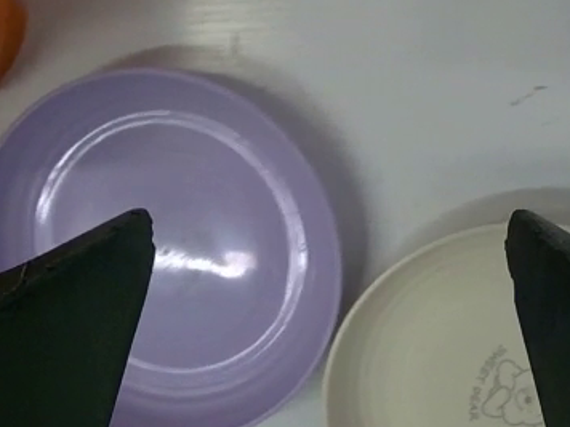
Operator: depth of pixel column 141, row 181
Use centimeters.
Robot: Pixel column 141, row 181 sits about 34.5 cm away.
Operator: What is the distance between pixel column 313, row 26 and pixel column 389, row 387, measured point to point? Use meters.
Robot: Estimated: 0.195 m.
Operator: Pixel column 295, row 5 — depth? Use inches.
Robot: Roughly 12.0 in from the viewpoint.
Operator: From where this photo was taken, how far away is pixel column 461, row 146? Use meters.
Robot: Roughly 0.304 m.
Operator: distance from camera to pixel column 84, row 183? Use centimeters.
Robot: 35.3 cm or so.
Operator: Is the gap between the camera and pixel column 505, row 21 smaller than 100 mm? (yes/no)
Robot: No.
